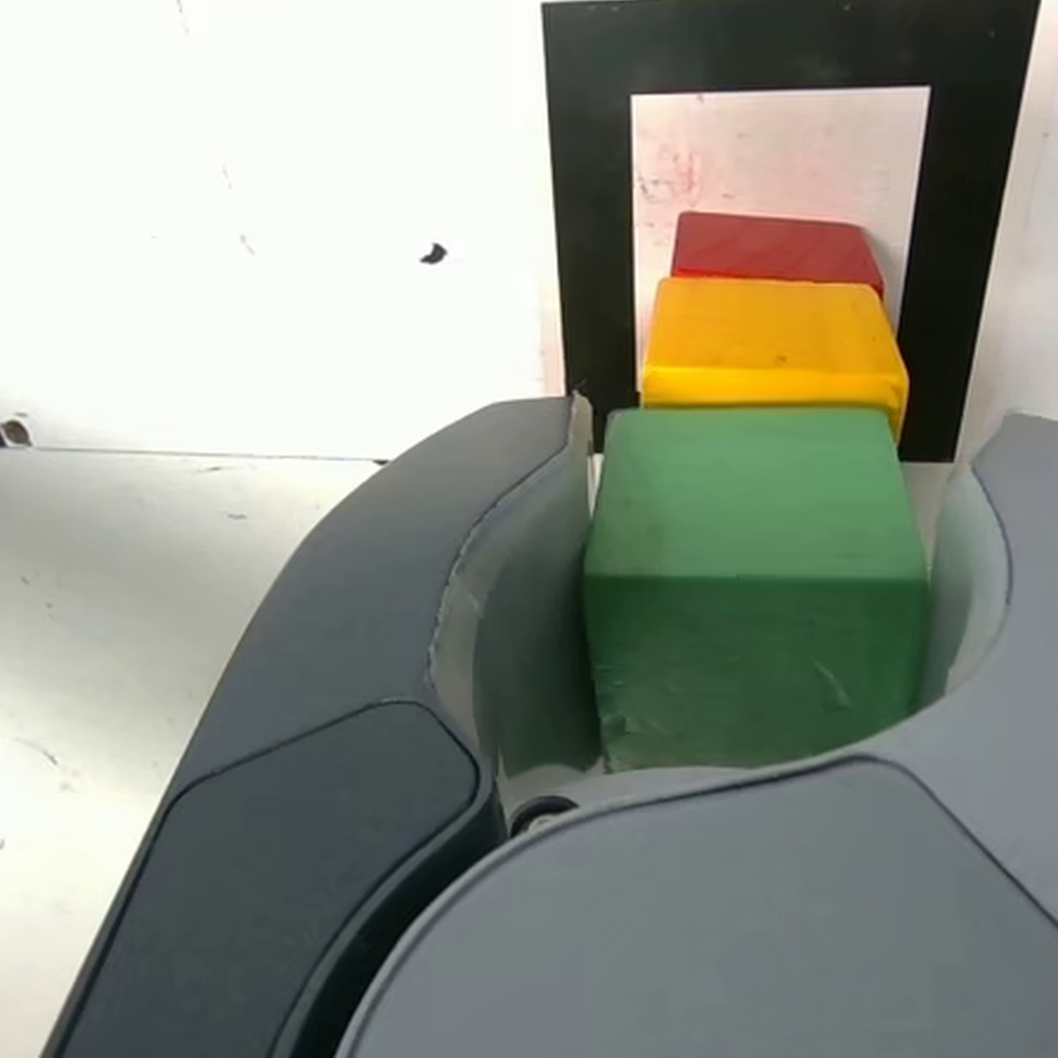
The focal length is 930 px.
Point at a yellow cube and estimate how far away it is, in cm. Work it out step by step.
Location: (730, 338)
Endpoints: (651, 333), (902, 363)
Size in pixels = sqrt((902 - 651)^2 + (363 - 333)^2) = 253 px
Actual size: about 3.9 cm
Depth = focal length * actual size / size in pixels = 930 * 3.9 / 253 = 14.3 cm
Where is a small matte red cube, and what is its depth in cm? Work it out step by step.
Location: (714, 244)
Endpoints: (677, 240), (874, 261)
Size in pixels = sqrt((874 - 677)^2 + (261 - 240)^2) = 198 px
Actual size: about 4.0 cm
Depth = focal length * actual size / size in pixels = 930 * 4.0 / 198 = 18.8 cm
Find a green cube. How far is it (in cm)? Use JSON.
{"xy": [756, 563], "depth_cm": 10.8}
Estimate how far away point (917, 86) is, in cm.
18.7
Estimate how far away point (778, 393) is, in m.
0.138
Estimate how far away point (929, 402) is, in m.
0.223
